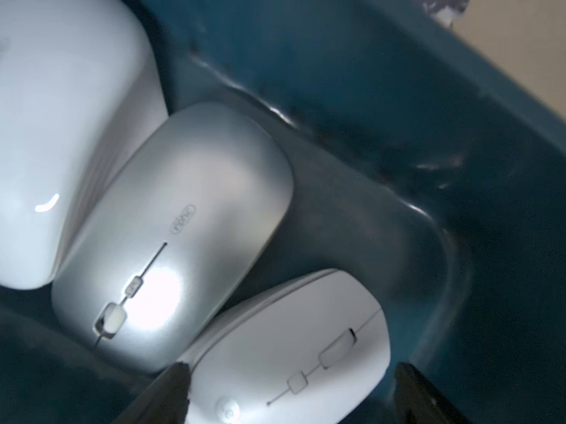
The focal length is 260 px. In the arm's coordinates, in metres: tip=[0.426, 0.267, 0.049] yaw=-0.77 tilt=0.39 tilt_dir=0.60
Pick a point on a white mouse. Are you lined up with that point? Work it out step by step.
White mouse: at (288, 360)
Going straight down, the gripper lands at: (295, 378)
Error right in the image ≈ -0.003 m
Error up in the image ≈ 0.006 m
Image right, in the arm's axes = (cos(yaw), sin(yaw)) = (cos(-0.77), sin(-0.77)) = (0.718, -0.696)
Image up, in the arm's axes = (-sin(yaw), cos(yaw)) = (0.696, 0.718)
Move = error right · image right + error up · image up = -0.003 · (0.718, -0.696) + 0.006 · (0.696, 0.718) = (0.002, 0.006) m
Target = tip + move = (0.426, 0.267) + (0.002, 0.006) = (0.428, 0.273) m
Length of the move = √(0.002² + 0.006²) = 0.006 m
Lined up (within 0.02 m)? 0.006 < 0.02, so yes
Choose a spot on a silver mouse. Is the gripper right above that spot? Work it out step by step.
Silver mouse: at (174, 235)
Going straight down, the gripper lands at: (295, 378)
Error right in the image ≈ -0.042 m
Error up in the image ≈ 0.049 m
Image right, in the arm's axes = (cos(yaw), sin(yaw)) = (cos(-0.77), sin(-0.77)) = (0.718, -0.696)
Image up, in the arm's axes = (-sin(yaw), cos(yaw)) = (0.696, 0.718)
Move = error right · image right + error up · image up = -0.042 · (0.718, -0.696) + 0.049 · (0.696, 0.718) = (0.004, 0.064) m
Target = tip + move = (0.426, 0.267) + (0.004, 0.064) = (0.430, 0.331) m
Length of the move = √(0.004² + 0.064²) = 0.064 m
Lined up (within 0.02 m)? 0.064 ≥ 0.02, so no
